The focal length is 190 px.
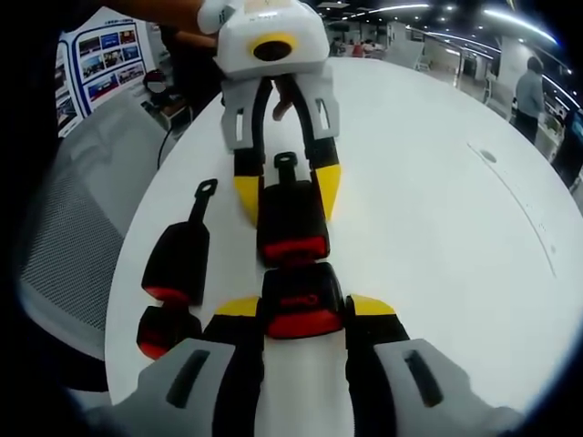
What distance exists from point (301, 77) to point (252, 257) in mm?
151

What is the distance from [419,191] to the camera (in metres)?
0.18

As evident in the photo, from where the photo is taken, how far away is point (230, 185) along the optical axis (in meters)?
0.22

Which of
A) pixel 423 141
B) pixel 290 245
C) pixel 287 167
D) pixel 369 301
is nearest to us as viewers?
pixel 369 301

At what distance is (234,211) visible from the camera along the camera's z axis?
0.19 m

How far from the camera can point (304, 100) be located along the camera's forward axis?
132 mm

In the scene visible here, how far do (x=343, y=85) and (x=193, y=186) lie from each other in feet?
1.75

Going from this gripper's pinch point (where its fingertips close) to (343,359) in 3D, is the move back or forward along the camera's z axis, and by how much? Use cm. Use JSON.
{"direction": "back", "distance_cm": 2.8}

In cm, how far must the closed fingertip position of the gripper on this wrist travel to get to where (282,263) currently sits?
3.2

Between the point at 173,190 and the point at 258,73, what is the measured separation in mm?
208

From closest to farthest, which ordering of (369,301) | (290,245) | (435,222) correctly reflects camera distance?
1. (369,301)
2. (290,245)
3. (435,222)

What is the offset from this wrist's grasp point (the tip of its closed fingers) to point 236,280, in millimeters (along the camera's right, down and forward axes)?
(-53, -10, 18)

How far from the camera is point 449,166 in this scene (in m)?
0.20

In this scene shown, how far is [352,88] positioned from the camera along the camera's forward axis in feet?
1.49

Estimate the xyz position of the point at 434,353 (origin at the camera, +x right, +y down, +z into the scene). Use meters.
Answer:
(0.051, 0.051, 0.043)

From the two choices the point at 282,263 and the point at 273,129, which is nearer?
the point at 282,263

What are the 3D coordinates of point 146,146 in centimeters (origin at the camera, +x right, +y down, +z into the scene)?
(-30.3, -14.1, 28.0)

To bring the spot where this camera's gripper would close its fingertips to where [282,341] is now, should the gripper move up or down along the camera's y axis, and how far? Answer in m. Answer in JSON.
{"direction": "down", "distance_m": 0.024}

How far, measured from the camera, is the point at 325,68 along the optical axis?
11.8cm

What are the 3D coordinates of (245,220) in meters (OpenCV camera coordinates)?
(-0.050, 0.005, 0.183)

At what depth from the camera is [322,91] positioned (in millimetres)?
129

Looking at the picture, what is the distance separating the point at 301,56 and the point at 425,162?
21.0cm

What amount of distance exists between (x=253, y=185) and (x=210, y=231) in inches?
2.76

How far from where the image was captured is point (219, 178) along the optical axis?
23.3 cm

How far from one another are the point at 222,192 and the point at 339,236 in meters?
0.14

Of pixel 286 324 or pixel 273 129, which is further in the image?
pixel 273 129

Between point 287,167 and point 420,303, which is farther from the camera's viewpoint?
point 287,167
